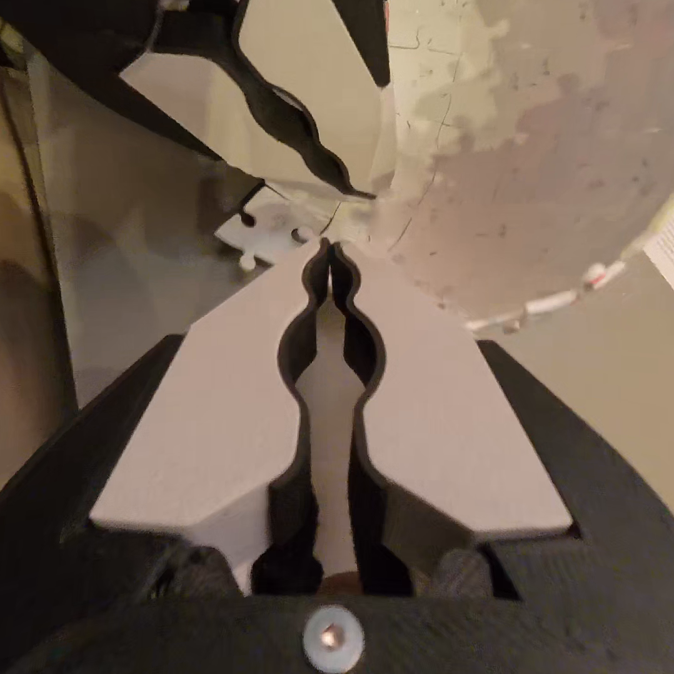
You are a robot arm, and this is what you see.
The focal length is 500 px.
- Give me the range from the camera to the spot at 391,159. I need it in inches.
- Close to 6.4 in.
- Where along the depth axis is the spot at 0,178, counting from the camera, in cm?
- That's 18.1 cm.
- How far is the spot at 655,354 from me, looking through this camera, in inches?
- Its depth is about 8.1 in.
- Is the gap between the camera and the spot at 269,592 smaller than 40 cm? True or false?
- True
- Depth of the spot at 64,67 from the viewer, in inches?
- The spot at 64,67 sits about 5.0 in away.
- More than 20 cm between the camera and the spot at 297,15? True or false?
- False
